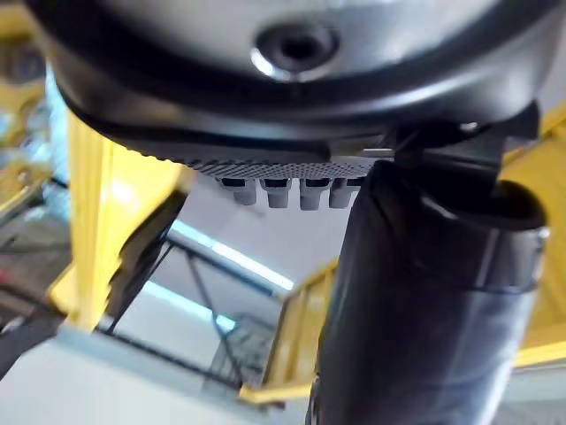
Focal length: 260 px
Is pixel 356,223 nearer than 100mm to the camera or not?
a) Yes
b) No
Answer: a
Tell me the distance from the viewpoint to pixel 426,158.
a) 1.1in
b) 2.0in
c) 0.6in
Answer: b
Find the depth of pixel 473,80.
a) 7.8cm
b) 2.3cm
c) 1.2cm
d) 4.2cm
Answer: d
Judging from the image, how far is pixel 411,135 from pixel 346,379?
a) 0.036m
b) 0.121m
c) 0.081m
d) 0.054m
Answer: d
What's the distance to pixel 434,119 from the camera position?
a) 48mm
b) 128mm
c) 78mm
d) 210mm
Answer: a
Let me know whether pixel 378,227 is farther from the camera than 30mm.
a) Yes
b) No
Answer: a
